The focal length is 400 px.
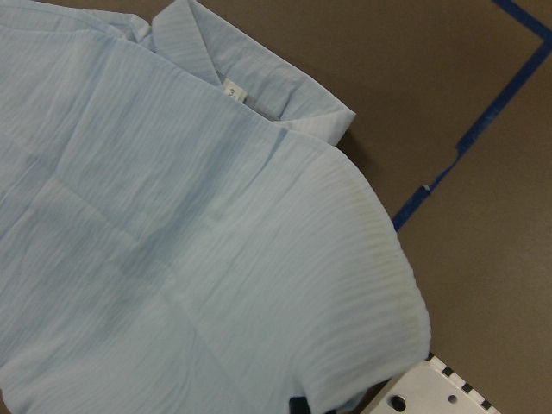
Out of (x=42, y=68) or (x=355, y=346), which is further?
(x=42, y=68)

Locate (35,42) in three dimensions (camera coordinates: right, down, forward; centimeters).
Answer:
(-23.2, -15.7, 38.2)

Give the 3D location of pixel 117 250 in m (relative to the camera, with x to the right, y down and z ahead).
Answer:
(-0.141, 0.040, 0.354)

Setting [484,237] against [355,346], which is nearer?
[355,346]

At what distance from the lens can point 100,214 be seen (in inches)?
14.16

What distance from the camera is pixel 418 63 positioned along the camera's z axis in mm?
341

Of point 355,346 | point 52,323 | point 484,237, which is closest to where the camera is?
point 355,346

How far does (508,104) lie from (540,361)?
21.0cm

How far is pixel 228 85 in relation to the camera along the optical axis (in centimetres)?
35.7

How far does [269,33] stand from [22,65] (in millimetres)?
240

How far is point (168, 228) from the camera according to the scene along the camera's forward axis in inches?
13.77

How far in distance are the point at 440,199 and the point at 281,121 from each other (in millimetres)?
150

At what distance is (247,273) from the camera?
0.307 meters

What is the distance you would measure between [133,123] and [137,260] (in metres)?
0.124

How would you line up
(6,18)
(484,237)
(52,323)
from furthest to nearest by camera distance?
1. (6,18)
2. (52,323)
3. (484,237)

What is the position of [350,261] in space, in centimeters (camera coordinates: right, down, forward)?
(4.3, 3.2, 23.1)

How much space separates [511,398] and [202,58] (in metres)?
0.388

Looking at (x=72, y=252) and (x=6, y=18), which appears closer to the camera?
(x=72, y=252)

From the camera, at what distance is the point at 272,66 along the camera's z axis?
35.5 cm

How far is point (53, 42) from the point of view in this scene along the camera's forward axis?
380mm

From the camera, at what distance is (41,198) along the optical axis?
1.218 ft

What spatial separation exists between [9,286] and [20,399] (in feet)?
0.327

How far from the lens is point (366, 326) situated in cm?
21.0
